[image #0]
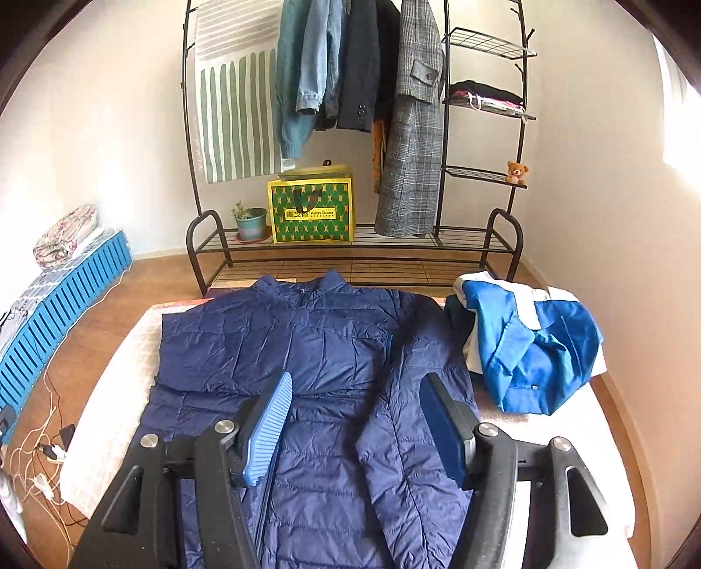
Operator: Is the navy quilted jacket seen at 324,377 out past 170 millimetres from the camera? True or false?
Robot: True
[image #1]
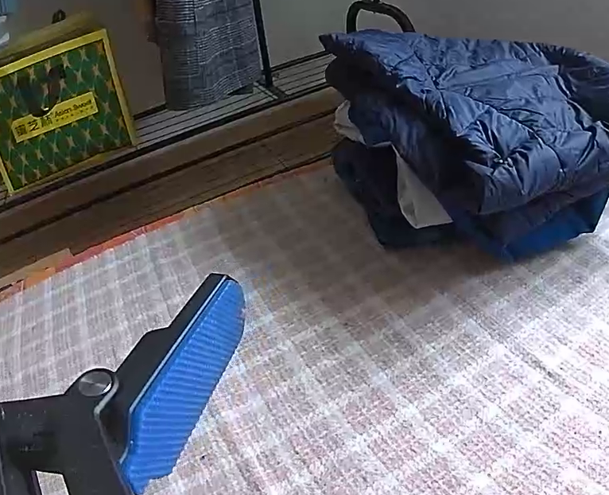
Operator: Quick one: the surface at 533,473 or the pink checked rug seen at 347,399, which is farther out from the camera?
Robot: The pink checked rug seen at 347,399
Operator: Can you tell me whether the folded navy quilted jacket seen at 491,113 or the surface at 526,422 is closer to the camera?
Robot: The surface at 526,422
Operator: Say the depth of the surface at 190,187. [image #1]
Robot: Around 1319 millimetres
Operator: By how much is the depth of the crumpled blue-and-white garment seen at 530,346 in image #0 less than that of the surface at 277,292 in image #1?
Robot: 118 millimetres
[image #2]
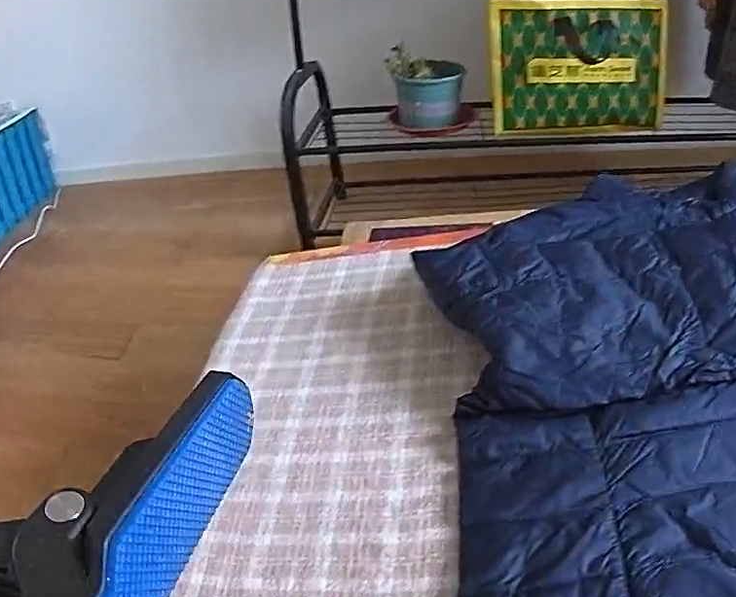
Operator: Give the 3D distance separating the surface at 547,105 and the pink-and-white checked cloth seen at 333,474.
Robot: Around 860 millimetres
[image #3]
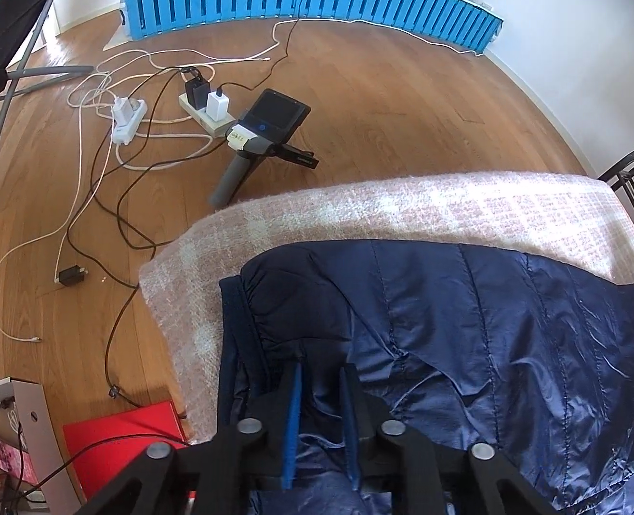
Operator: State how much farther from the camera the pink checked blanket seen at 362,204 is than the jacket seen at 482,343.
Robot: Around 46 millimetres
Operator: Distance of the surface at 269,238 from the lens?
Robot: Around 156 millimetres
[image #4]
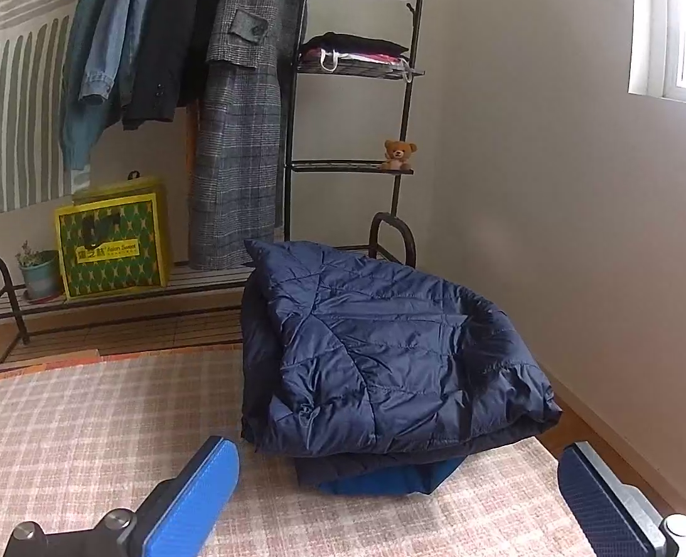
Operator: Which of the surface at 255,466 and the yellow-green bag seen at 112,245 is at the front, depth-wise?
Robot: The surface at 255,466
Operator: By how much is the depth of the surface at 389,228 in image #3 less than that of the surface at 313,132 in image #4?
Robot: 1308 millimetres
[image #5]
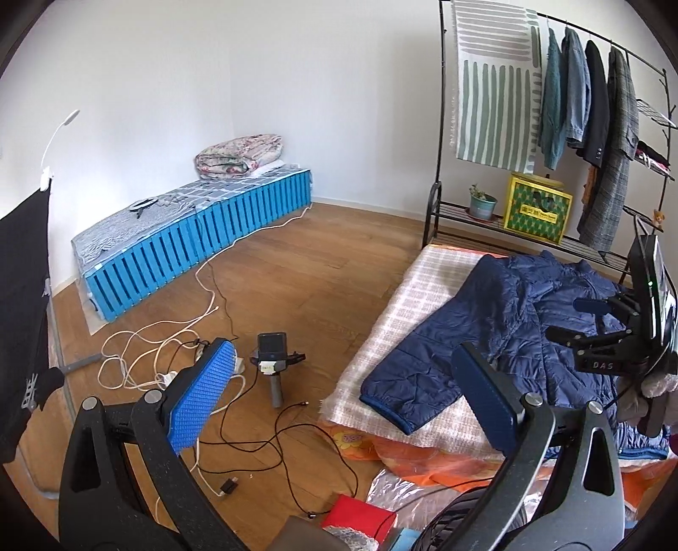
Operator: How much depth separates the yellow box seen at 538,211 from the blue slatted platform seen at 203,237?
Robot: Around 417 millimetres
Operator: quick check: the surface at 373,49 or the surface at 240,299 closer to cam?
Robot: The surface at 240,299
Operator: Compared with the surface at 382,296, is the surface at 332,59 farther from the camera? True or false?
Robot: True
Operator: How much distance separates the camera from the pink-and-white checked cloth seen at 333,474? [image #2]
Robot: Around 473 millimetres
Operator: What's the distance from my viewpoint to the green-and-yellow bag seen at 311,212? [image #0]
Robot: Around 981 millimetres
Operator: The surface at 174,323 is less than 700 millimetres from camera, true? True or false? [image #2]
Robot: False
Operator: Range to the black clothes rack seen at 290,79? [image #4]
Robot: Around 989 millimetres
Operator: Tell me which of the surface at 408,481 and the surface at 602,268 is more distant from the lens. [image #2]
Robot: The surface at 602,268
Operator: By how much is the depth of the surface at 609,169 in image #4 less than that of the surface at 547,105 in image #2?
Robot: 254 millimetres
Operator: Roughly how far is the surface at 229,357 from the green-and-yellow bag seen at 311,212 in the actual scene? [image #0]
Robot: Around 689 millimetres
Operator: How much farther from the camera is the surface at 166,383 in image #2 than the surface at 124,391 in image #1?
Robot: 963 millimetres
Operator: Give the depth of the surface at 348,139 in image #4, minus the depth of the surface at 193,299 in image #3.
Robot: 1385 millimetres
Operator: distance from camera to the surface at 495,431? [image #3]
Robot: Around 108 millimetres
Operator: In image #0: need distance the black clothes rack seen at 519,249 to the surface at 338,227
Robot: Around 770 millimetres
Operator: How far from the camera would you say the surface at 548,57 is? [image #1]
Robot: Around 519 millimetres
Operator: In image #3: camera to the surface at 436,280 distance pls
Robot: Around 148 millimetres
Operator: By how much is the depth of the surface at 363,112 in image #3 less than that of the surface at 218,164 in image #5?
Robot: 1288 millimetres
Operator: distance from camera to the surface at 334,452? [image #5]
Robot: Around 559 millimetres
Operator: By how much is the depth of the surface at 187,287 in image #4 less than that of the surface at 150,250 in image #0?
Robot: 569 millimetres
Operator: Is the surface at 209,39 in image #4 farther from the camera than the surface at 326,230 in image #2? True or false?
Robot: False
